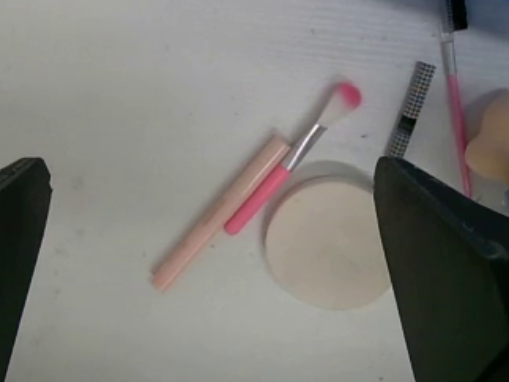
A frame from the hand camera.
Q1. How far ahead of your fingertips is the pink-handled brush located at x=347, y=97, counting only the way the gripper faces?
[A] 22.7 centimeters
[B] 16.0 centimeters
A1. B

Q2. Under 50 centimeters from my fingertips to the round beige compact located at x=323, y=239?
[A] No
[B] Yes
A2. B

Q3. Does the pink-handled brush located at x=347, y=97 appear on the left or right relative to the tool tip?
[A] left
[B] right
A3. B

